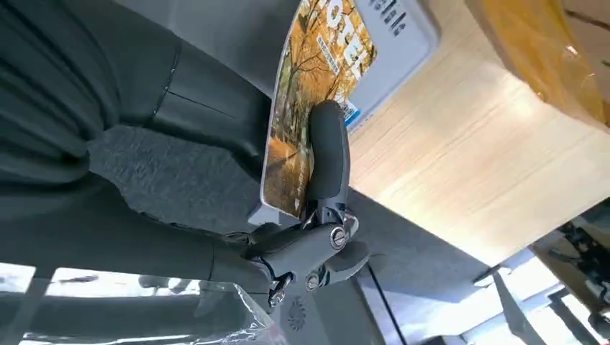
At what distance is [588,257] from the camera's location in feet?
4.804

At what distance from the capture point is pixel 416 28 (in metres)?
0.143

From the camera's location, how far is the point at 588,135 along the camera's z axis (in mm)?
309

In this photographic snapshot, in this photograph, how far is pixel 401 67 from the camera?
15.6 cm

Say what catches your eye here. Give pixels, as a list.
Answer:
- autumn-print card (302,122)

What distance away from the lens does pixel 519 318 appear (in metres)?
2.823
